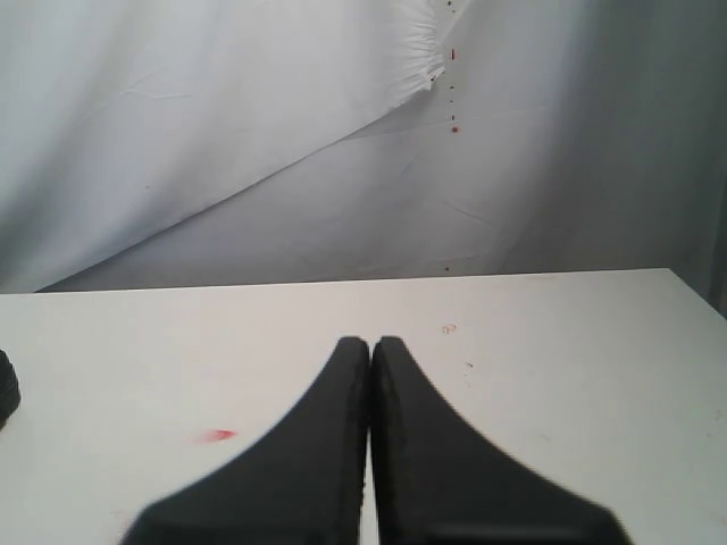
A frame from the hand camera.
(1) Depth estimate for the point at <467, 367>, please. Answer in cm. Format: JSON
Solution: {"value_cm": 52.7}
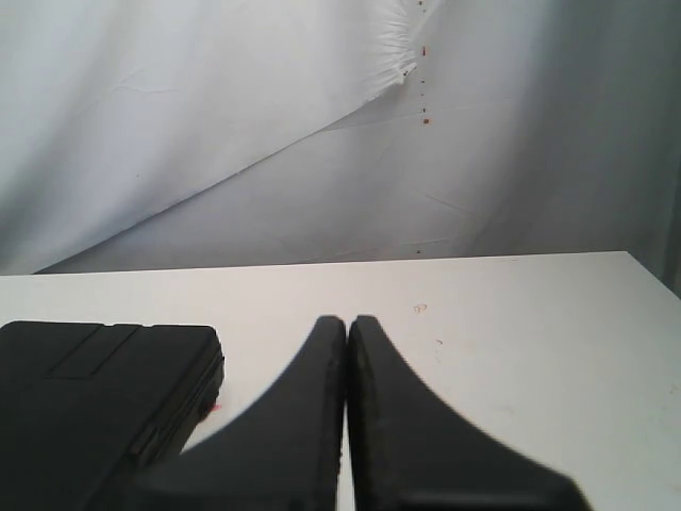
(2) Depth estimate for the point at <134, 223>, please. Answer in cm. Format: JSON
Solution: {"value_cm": 96.9}
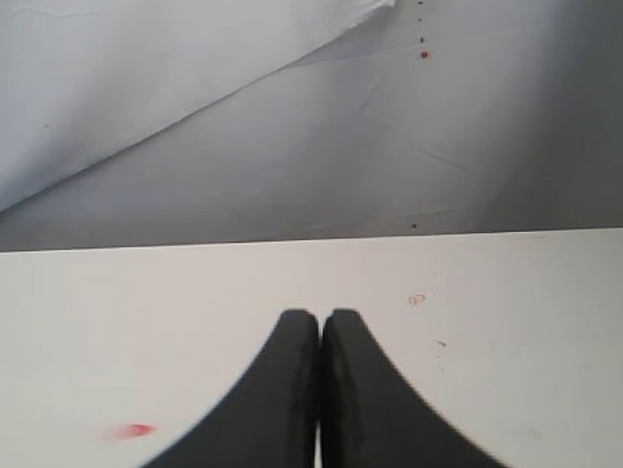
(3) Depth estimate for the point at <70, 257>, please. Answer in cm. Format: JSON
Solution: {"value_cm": 73.0}
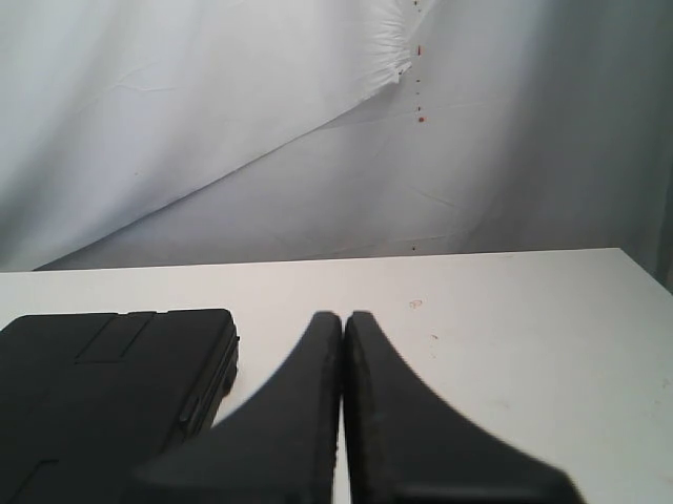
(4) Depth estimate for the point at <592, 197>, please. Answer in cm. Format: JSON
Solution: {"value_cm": 93.4}
